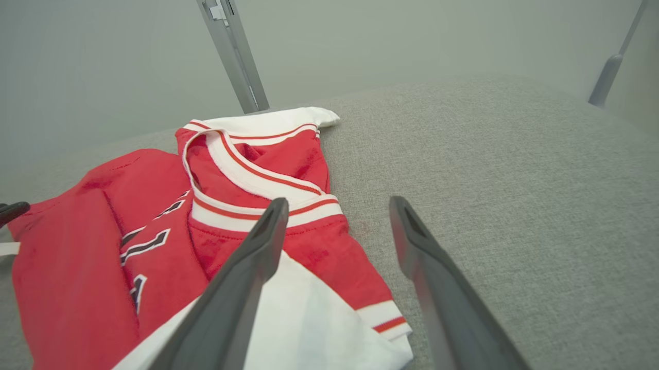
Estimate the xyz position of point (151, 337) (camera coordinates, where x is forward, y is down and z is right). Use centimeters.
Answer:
(12.2, 7.5, -8.8)

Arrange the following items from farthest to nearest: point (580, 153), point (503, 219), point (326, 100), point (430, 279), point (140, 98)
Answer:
point (140, 98) → point (326, 100) → point (580, 153) → point (503, 219) → point (430, 279)

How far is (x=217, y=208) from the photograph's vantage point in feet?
0.569

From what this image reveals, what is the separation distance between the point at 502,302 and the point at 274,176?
0.530 ft

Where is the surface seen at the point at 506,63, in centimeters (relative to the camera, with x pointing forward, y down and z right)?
(64.7, -31.9, 46.0)

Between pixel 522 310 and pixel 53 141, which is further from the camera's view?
pixel 53 141

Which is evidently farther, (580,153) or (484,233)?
(580,153)

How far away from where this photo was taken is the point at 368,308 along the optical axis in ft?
0.418

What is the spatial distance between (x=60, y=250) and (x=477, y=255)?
288mm

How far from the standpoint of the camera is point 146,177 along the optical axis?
0.761ft

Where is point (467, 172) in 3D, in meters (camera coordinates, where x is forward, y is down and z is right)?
(0.205, -0.011, 0.112)

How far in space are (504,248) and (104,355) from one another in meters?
0.230

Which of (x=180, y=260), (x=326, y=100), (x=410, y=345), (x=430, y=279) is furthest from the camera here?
(x=326, y=100)

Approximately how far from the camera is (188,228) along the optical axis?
0.165m

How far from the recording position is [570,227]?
6.23 inches

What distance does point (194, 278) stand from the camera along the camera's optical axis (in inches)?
5.54

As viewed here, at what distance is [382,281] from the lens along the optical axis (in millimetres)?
141

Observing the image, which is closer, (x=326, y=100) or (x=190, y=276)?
(x=190, y=276)

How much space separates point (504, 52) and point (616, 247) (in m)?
0.671

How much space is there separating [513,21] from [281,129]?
67.1 cm

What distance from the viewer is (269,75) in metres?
0.650

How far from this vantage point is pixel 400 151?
23.7cm

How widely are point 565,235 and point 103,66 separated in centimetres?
88.2
